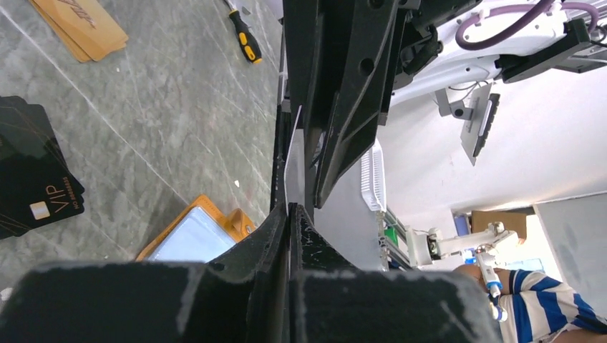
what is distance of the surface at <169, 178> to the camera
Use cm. 31.3cm.
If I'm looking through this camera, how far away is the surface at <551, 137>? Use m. 1.476m.
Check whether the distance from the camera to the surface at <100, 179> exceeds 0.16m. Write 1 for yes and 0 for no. 1
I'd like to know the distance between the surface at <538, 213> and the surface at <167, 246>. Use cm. 279.2cm.
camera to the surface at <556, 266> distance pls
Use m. 2.129m.
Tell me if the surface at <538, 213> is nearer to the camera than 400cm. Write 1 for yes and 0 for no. 1
